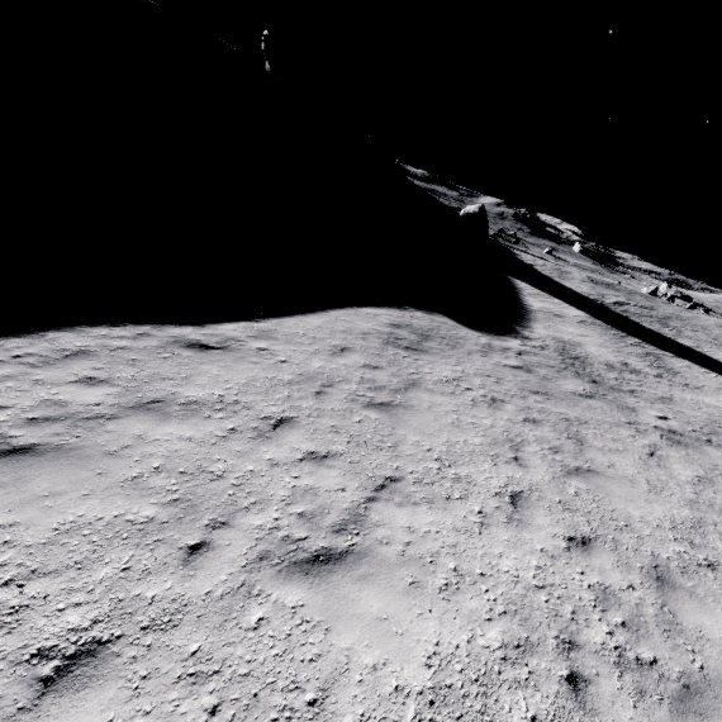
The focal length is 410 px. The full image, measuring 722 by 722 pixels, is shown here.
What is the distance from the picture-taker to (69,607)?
3.90 metres

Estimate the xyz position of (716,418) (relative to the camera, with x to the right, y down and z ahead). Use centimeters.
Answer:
(1357, 219, 1508)

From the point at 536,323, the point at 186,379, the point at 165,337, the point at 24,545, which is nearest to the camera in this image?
the point at 24,545

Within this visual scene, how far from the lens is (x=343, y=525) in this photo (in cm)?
542

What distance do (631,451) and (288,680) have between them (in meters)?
9.48

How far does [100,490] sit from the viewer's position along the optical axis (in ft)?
16.9

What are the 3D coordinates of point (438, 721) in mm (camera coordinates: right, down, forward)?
(675, 3088, 3571)

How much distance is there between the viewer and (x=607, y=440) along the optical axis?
10.0m

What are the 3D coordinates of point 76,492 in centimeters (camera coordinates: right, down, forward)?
(-342, 157, 507)

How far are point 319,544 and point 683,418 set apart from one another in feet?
47.9

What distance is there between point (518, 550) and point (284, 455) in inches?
144

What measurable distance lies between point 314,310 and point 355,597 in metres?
9.94

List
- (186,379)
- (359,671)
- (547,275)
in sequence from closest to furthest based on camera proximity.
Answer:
(359,671) < (186,379) < (547,275)

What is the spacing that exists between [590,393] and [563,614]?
406 inches

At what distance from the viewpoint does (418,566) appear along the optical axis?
5.02 metres

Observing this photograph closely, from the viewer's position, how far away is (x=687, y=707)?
4.09 metres

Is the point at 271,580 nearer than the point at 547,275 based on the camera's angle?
Yes

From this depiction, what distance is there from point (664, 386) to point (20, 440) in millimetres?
21430

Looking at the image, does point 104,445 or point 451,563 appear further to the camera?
point 104,445

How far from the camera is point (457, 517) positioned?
19.6 feet

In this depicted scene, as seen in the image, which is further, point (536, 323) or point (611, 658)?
point (536, 323)

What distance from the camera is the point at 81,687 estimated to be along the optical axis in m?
3.37

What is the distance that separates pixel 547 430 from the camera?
9.59 m
